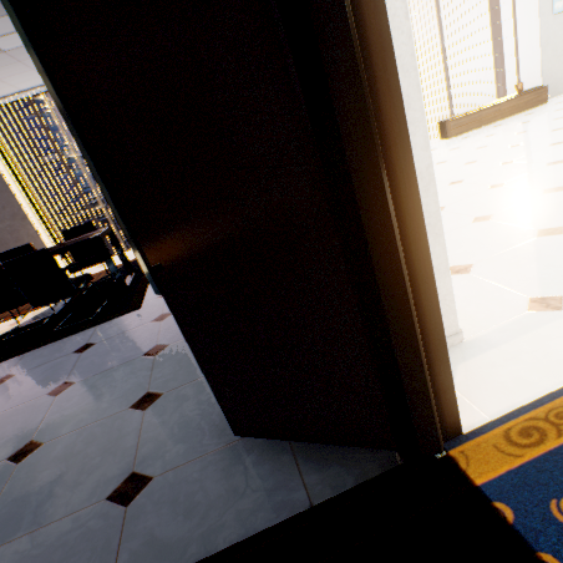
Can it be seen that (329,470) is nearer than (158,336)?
Yes

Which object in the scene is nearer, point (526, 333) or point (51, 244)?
point (526, 333)

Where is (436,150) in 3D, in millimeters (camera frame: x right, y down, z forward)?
(3019, -2488, 7766)

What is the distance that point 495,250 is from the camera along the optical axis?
2.79 m

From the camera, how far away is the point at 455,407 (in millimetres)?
1361

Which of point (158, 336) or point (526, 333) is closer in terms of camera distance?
point (526, 333)

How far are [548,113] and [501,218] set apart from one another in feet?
18.8

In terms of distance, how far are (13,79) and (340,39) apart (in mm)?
7348

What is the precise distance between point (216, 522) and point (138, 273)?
16.9 ft

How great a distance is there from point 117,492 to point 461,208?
3.74m

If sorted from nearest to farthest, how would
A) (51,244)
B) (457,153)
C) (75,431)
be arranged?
(75,431), (457,153), (51,244)

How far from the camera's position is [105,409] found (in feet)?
8.48

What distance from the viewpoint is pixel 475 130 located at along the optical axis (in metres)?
8.52

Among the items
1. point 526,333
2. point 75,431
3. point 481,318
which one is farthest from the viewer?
point 75,431

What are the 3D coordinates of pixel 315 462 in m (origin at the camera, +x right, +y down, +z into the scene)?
(0.14, 0.74, 1.54)

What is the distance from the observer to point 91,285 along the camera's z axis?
646cm

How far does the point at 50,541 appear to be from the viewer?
166 cm

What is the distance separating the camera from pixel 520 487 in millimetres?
1131

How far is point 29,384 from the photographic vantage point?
3.46 metres

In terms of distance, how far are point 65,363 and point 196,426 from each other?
2.15 meters

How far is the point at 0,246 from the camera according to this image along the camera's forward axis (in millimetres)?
7861

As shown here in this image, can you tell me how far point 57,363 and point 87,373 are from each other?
66 centimetres

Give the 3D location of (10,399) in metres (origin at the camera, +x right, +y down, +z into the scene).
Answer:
(-2.14, 0.96, 3.29)
